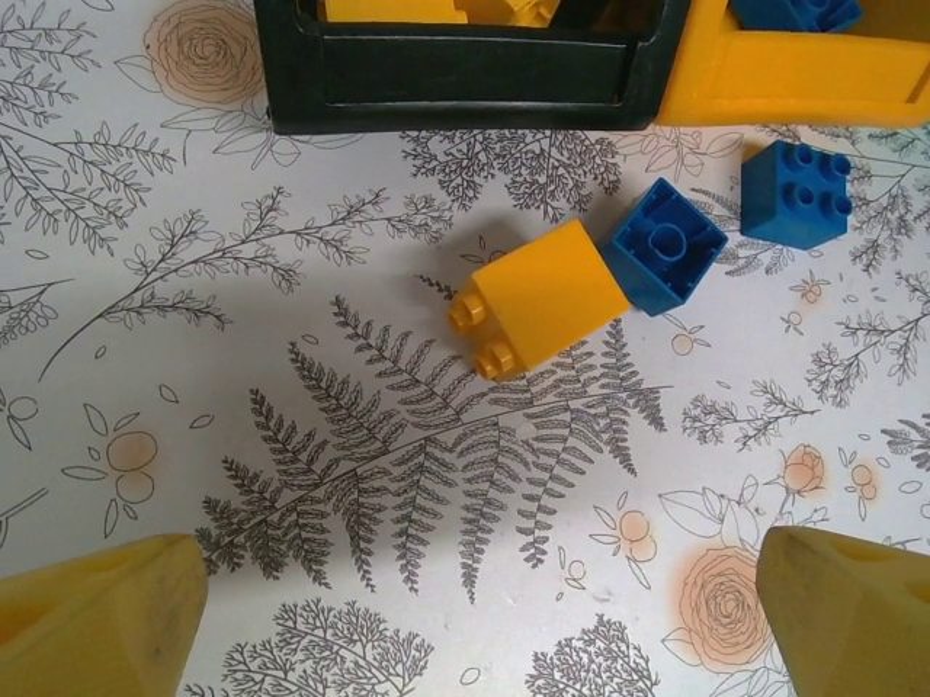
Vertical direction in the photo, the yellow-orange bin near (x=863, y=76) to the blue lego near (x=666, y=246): down.
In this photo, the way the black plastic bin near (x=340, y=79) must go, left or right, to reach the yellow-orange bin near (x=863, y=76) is right.
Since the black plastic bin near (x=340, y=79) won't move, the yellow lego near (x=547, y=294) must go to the left in the image to meet it.
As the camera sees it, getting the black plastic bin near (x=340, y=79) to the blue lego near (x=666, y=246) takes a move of 10.1cm to the right, 3.7cm down and 4.2cm forward.
